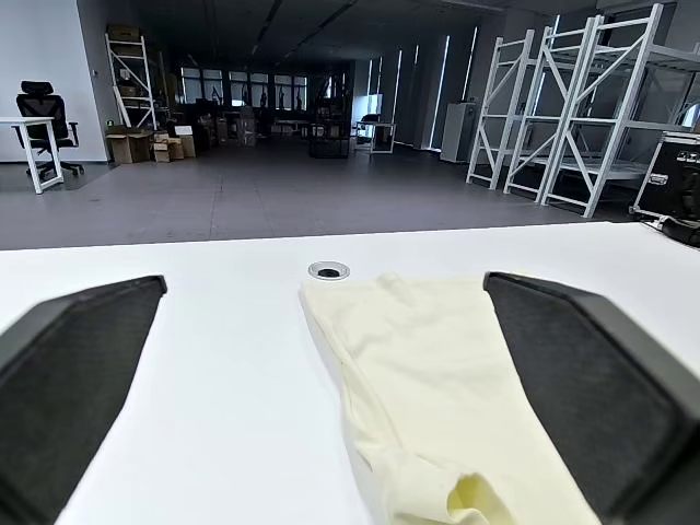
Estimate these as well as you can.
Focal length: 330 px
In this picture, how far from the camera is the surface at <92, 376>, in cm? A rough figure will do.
7 centimetres.
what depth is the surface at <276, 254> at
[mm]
542 millimetres.
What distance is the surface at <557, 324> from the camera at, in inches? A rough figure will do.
3 inches.
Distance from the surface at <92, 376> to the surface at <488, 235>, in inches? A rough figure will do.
28 inches.
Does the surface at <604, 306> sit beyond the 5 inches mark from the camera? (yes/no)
No.
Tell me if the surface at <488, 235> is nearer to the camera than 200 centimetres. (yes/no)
Yes.
